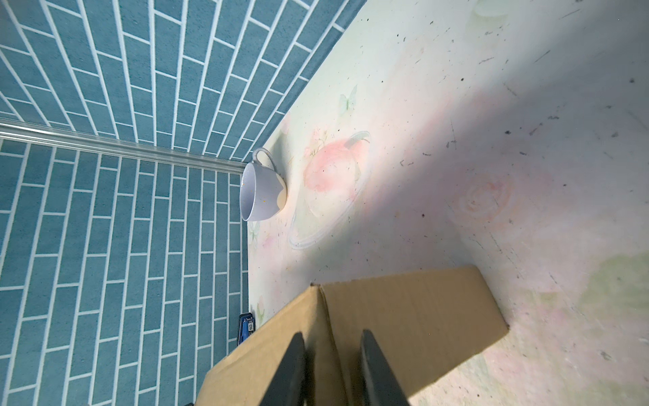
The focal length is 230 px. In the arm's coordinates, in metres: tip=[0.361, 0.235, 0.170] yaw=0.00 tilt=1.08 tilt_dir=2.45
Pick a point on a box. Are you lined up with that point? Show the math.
Box: pixel (431, 316)
Spot straight below the gripper: (444, 308)
Error right in the picture ≈ 0.005 m, after correcting for the viewing angle (in raw pixels, the point is left of the landing spot)
Error up in the picture ≈ 0.000 m
Picture right, in the arm's axes = (cos(yaw), sin(yaw)) = (cos(0.00), sin(0.00)) = (1.000, 0.000)
Picture up, in the arm's axes = (-sin(yaw), cos(yaw)) = (0.000, 1.000)
Move = error right * picture right + error up * picture up = 0.005 * (1.000, 0.000) + 0.000 * (0.000, 1.000) = (0.005, 0.000) m
New position = tip + move = (0.361, 0.235) + (0.005, 0.000) = (0.366, 0.235) m
Length of the move = sqrt(0.005^2 + 0.000^2) = 0.005 m
Lined up (within 0.02 m)? 0.005 < 0.02, so yes
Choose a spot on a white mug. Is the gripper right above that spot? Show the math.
White mug: pixel (262, 193)
Spot straight below the gripper: (444, 308)
Error right in the picture ≈ -0.369 m
Error up in the picture ≈ 0.130 m
Picture right, in the arm's axes = (cos(yaw), sin(yaw)) = (cos(0.00), sin(0.00)) = (1.000, 0.000)
Picture up, in the arm's axes = (-sin(yaw), cos(yaw)) = (0.000, 1.000)
Move = error right * picture right + error up * picture up = -0.369 * (1.000, 0.000) + 0.130 * (0.000, 1.000) = (-0.369, 0.130) m
New position = tip + move = (0.361, 0.235) + (-0.369, 0.130) = (-0.008, 0.365) m
Length of the move = sqrt((-0.369)^2 + 0.130^2) = 0.391 m
Lined up (within 0.02 m)? 0.391 >= 0.02, so no
